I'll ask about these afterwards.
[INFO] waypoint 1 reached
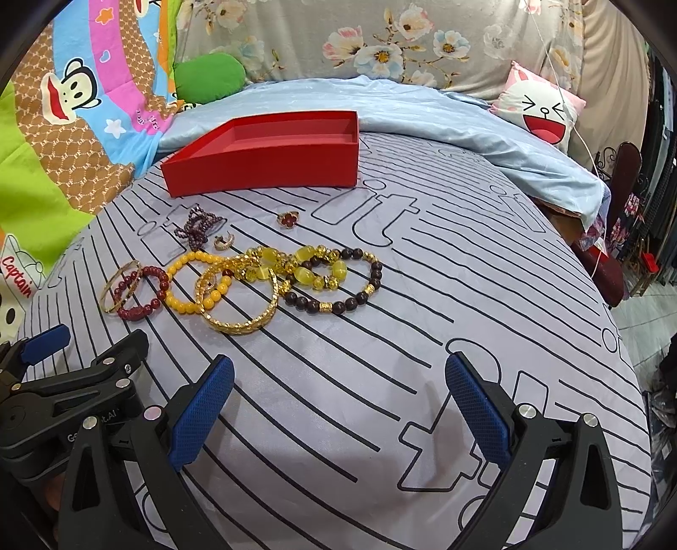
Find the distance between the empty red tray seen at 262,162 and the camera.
about 250 millimetres
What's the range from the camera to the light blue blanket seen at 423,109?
about 549 millimetres
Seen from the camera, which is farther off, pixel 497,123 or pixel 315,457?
pixel 497,123
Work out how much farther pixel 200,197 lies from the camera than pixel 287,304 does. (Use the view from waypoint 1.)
about 101 millimetres
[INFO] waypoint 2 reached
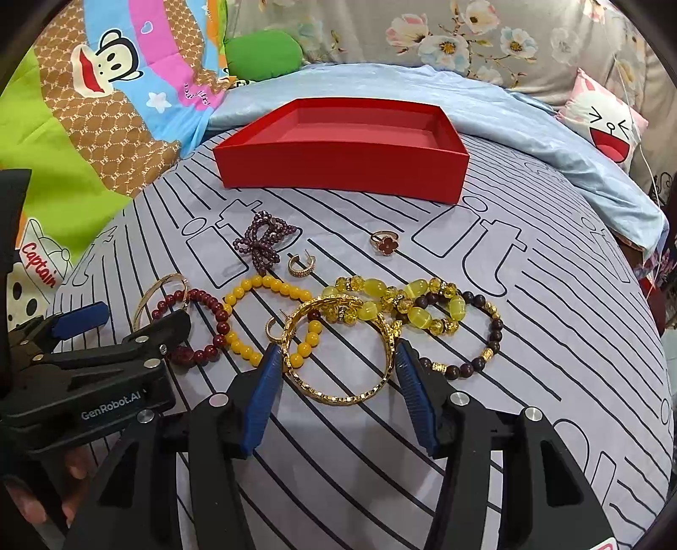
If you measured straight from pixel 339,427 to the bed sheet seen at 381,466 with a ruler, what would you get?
about 28 millimetres
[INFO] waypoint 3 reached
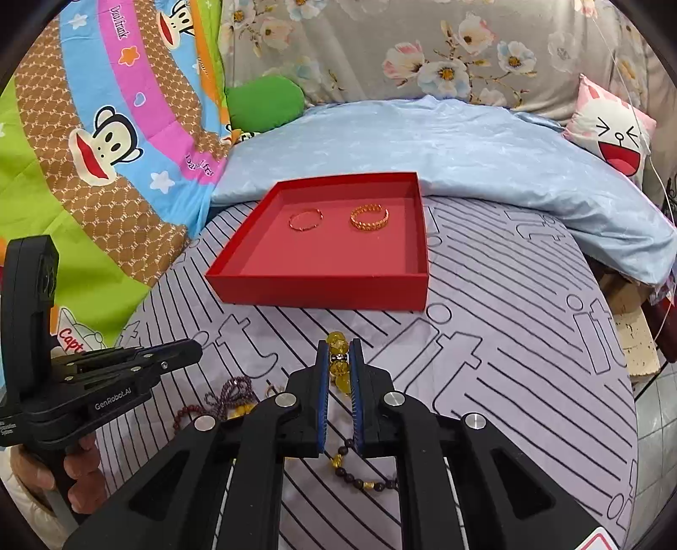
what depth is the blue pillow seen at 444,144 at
about 502 millimetres
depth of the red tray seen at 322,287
about 248 millimetres
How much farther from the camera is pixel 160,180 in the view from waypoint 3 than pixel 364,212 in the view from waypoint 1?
201 millimetres
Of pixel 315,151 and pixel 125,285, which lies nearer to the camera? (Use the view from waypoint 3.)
pixel 125,285
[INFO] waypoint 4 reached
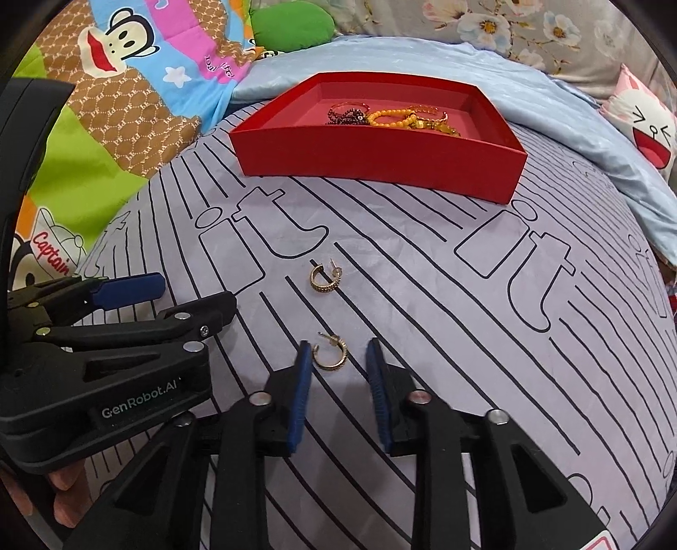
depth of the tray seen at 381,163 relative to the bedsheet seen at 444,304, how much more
about 44 millimetres
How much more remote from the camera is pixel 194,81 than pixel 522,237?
about 184 millimetres
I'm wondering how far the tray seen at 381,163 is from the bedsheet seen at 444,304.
about 115 millimetres
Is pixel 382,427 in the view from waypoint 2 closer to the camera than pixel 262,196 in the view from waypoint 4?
yes
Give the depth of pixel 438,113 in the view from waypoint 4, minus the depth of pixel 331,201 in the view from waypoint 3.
-149 millimetres
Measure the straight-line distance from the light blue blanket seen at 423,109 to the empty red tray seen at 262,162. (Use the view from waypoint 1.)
about 534 millimetres
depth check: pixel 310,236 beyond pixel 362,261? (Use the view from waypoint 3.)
yes
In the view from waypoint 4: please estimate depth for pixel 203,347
about 74 millimetres
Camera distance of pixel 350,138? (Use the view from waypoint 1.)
about 410 millimetres
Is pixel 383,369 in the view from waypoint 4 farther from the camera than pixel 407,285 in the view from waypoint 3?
no
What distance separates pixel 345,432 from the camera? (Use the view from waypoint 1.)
about 112 millimetres
